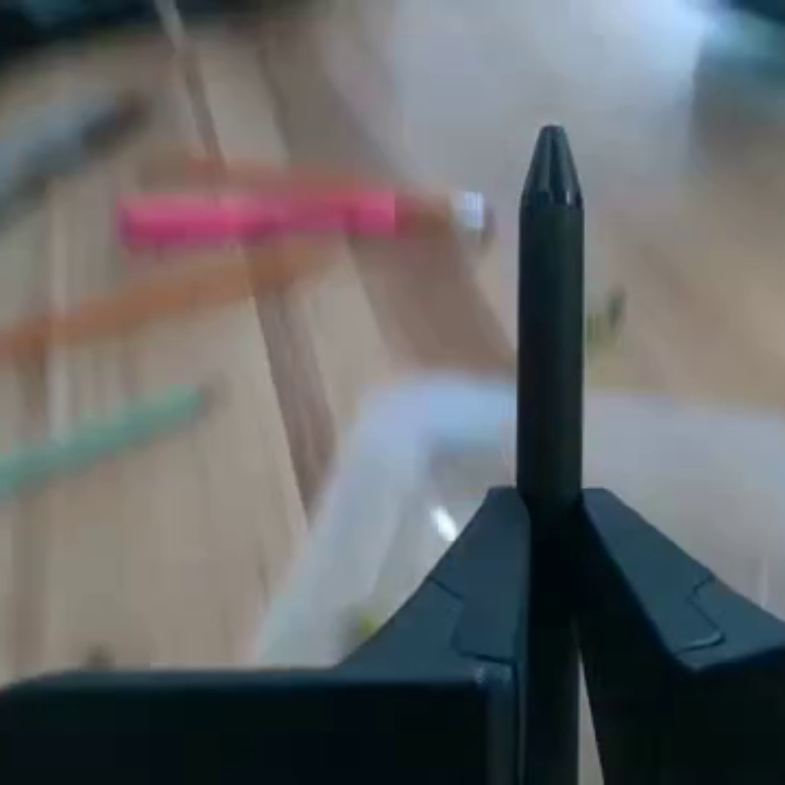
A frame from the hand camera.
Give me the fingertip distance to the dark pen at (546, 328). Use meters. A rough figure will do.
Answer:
0.03 m
